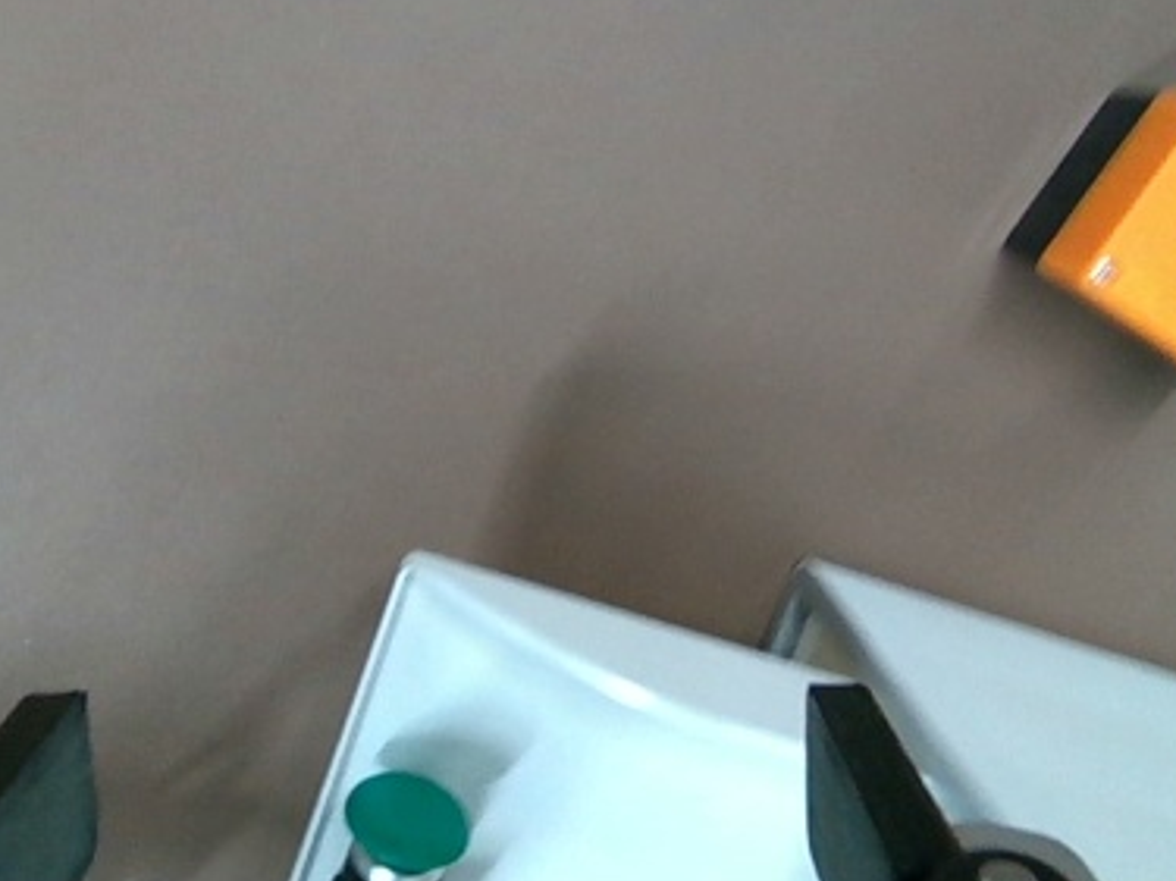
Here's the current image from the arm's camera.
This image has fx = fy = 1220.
Is the green-capped button more than 2cm wide?
Answer: Yes
Should the green-capped button go left or right if it is to be horizontally centred in this photo?
Answer: Right
